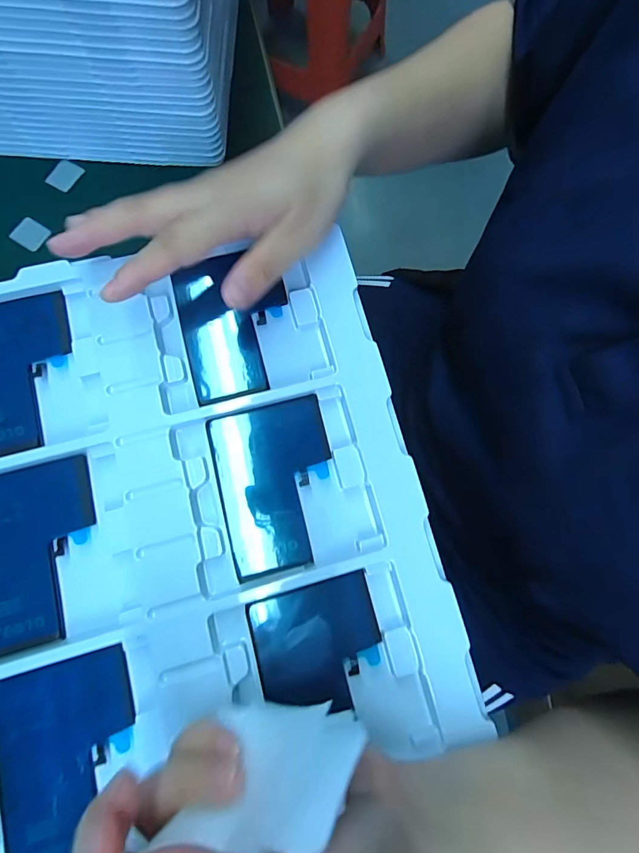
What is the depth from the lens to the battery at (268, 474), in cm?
23.8
